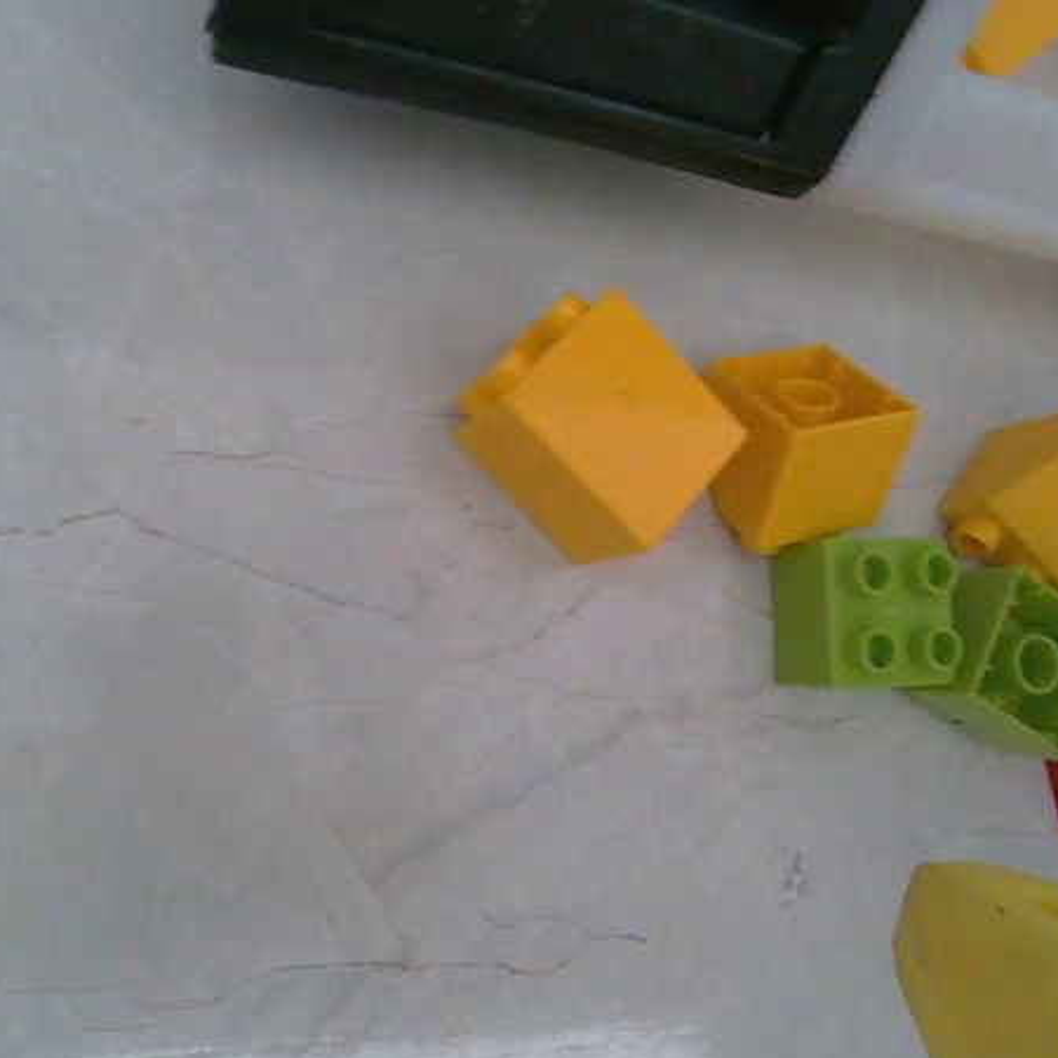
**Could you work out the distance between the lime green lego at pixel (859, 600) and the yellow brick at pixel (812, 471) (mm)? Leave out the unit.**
30

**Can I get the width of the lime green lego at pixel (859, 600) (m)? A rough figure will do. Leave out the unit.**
0.04

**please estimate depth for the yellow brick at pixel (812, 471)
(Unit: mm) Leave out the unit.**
184

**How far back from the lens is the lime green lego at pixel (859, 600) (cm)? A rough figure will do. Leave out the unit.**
19

